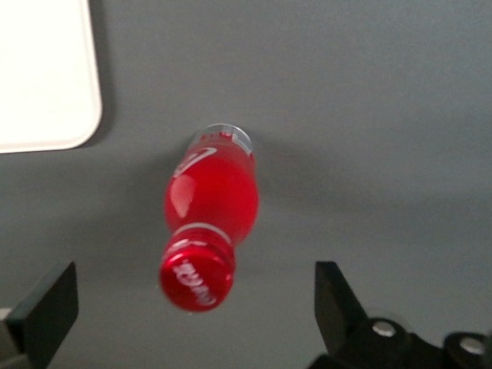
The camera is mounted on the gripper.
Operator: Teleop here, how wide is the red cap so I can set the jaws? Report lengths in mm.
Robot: about 27 millimeters
